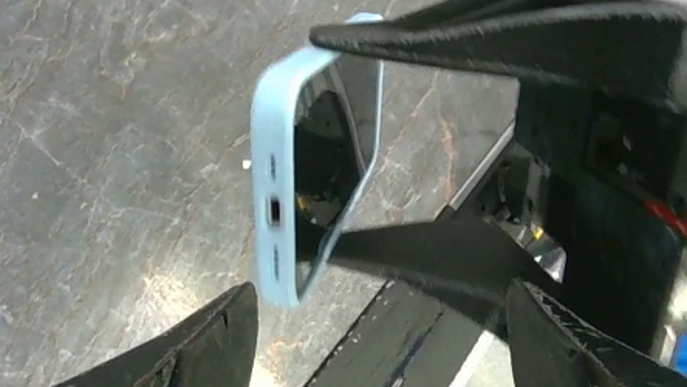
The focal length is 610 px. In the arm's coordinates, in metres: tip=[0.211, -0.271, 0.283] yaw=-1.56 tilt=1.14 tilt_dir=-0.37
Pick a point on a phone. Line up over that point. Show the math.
Phone: pixel (319, 96)
Where the gripper would land: (296, 290)
Offset right in the image ≈ 0.006 m
Offset up in the image ≈ 0.060 m
Image right, in the arm's axes = (cos(yaw), sin(yaw)) = (cos(-1.56), sin(-1.56)) = (0.011, -1.000)
Image up, in the arm's axes = (-sin(yaw), cos(yaw)) = (1.000, 0.011)
Move = offset right · image right + offset up · image up = 0.006 · (0.011, -1.000) + 0.060 · (1.000, 0.011) = (0.060, -0.005) m
Goal = tip + move = (0.211, -0.271) + (0.060, -0.005) = (0.271, -0.276) m
Length of the move = √(0.060² + (-0.005)²) = 0.060 m
Lined up before moving (within 0.02 m)? 0.060 ≥ 0.02, so no
